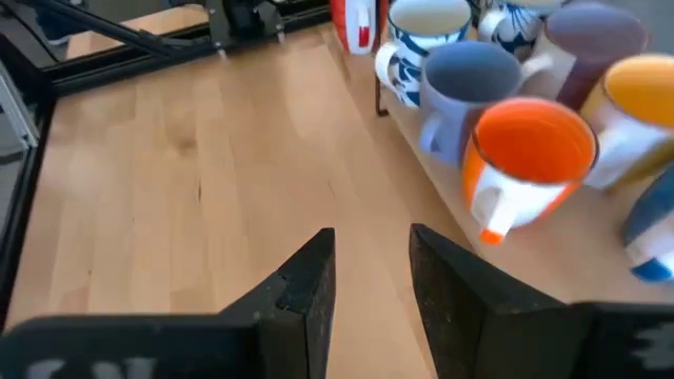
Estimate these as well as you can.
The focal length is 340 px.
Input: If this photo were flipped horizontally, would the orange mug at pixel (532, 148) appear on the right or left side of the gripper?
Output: left
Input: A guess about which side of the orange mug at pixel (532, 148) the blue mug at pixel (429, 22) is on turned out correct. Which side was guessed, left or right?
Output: left
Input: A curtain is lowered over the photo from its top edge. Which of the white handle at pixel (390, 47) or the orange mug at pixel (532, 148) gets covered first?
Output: the white handle
